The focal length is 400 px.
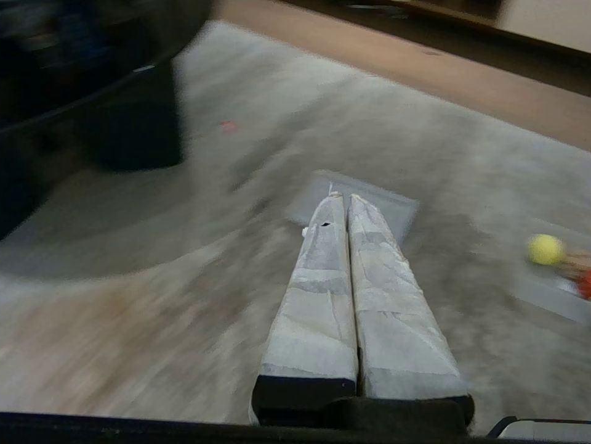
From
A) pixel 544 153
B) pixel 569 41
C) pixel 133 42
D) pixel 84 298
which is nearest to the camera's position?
pixel 133 42

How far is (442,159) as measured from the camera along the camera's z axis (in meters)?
1.103

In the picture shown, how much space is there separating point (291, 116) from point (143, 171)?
1.530 feet

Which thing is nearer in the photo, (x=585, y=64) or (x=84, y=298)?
(x=84, y=298)

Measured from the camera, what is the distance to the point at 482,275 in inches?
33.66

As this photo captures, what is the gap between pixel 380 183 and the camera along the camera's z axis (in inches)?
41.07

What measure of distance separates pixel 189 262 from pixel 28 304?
0.328 meters

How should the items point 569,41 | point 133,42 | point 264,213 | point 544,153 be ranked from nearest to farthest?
point 133,42, point 264,213, point 544,153, point 569,41

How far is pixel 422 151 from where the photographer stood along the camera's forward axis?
1.123 meters

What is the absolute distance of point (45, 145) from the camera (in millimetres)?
1142

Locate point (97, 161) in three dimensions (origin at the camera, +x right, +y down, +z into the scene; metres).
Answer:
(-0.513, -0.157, 1.053)

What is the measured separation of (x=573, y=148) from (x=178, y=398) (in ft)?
3.982

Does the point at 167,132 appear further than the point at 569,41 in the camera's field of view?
No

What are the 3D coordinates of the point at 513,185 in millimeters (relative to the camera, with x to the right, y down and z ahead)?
(573, -94, 1030)

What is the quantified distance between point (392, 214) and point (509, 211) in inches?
11.69

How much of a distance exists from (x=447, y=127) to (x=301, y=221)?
58.2cm

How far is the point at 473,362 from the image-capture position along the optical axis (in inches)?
28.84

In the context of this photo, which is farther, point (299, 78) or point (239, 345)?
point (299, 78)

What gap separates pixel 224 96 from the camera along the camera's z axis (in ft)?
4.307

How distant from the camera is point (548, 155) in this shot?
1110 millimetres

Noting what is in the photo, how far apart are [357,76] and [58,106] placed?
3.506ft

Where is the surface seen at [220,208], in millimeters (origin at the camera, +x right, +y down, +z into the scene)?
(-183, -32, 991)

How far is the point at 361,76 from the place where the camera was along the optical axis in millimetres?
1392
